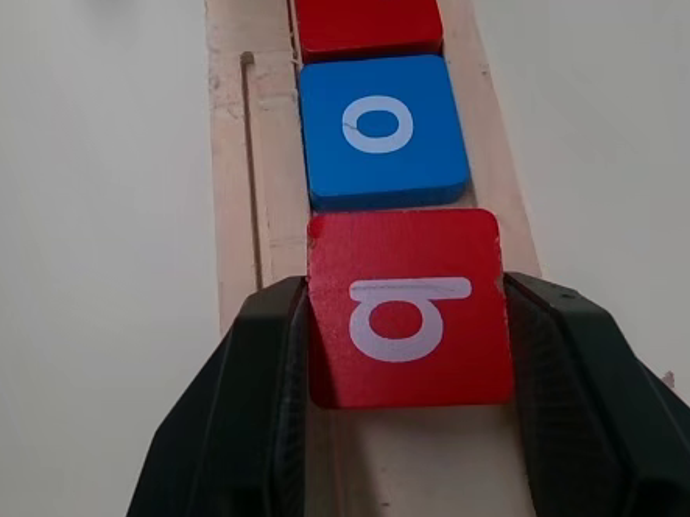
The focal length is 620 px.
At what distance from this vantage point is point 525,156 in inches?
4.83

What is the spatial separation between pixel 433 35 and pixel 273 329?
70 millimetres

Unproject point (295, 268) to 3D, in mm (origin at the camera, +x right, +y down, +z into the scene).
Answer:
(-9, 2, 109)

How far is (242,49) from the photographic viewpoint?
12.2 cm

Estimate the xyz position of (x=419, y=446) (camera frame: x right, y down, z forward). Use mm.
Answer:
(12, 30, 100)

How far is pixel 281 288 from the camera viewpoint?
3.70 inches

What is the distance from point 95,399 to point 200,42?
0.245 feet

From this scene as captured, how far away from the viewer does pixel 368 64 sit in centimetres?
11.6

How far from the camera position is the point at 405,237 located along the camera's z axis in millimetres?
95

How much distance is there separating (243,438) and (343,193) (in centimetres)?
5.5

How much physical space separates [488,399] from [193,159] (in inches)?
2.82

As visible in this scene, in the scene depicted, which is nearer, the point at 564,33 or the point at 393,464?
the point at 393,464

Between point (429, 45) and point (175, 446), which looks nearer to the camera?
point (175, 446)

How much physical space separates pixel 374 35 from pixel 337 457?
78mm

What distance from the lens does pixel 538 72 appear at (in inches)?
5.09

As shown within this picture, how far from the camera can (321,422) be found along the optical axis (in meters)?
0.101

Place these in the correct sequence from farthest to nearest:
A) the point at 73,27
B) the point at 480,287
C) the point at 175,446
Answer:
the point at 73,27 > the point at 480,287 > the point at 175,446

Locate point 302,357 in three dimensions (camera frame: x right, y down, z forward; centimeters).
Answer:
(-0.6, 1.4, 8.7)

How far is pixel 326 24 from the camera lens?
0.388 feet

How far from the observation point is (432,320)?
0.299 feet

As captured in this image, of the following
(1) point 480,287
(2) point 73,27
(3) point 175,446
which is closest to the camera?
(3) point 175,446

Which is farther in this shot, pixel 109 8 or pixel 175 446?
pixel 109 8
